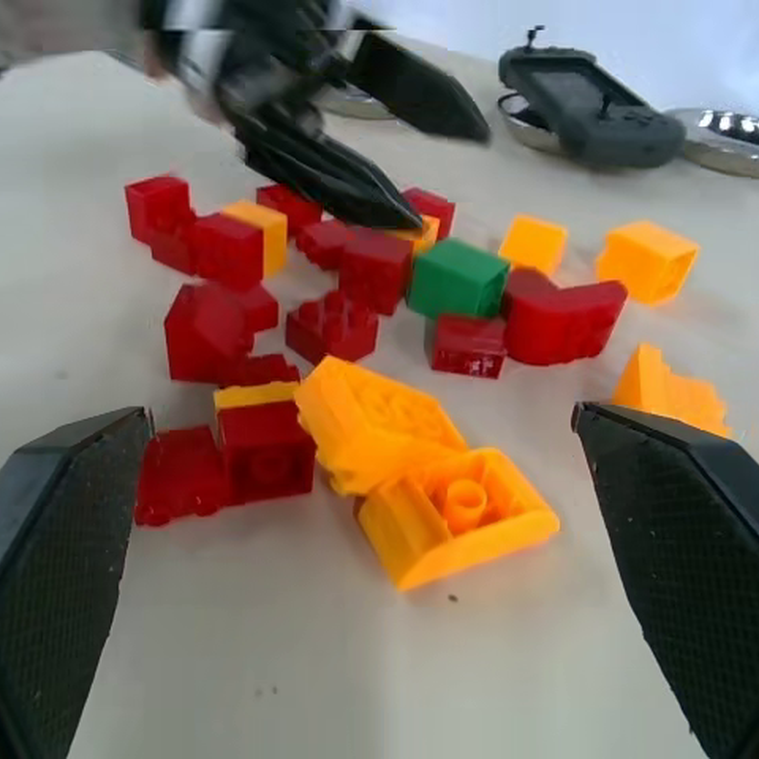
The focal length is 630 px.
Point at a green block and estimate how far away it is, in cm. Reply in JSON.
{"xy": [457, 277], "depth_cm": 29.8}
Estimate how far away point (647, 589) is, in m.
0.081
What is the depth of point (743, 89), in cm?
61.1
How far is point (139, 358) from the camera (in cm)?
27.8
